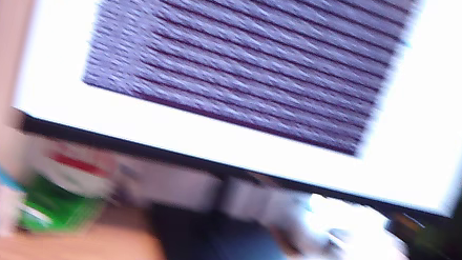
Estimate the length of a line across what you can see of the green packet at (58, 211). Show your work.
Actual size: about 6.8 cm
Edges: (25, 199), (87, 222)
Apparent size = sqrt((87 - 25)^2 + (222 - 199)^2) = 66 px
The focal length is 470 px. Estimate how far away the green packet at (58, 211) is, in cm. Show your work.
Distance from the camera = focal length * actual size / apparent size = 470 * 6.8 / 66 = 48.4 cm
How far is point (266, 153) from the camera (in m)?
0.561
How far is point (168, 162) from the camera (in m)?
0.527
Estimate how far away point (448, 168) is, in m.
0.667
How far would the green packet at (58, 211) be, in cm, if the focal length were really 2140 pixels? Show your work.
Distance from the camera = focal length * actual size / apparent size = 2140 * 6.8 / 66 = 220.5 cm
